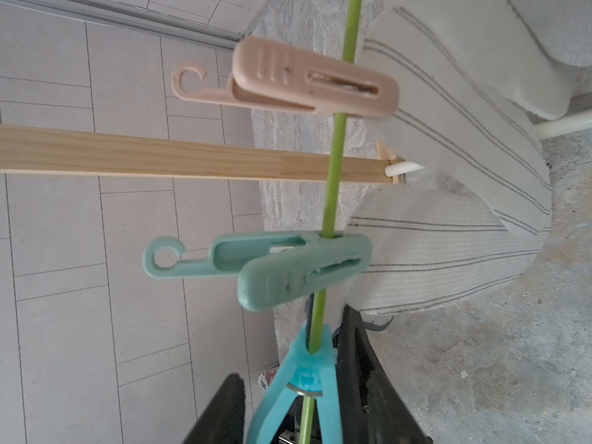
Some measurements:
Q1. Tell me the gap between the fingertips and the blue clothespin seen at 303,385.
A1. around 2.4cm

